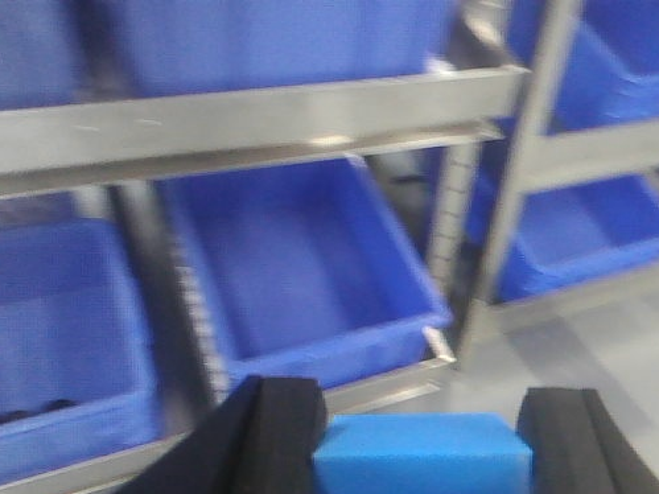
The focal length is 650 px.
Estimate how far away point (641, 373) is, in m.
1.443
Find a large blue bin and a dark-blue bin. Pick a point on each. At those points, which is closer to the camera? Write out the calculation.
Large blue bin: at (178, 46), depth ≈ 61.3 cm
Dark-blue bin: at (70, 326), depth ≈ 103.5 cm
Comparison: 61.3 < 103.5
Answer: large blue bin
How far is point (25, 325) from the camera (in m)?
1.030
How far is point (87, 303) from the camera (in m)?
1.057
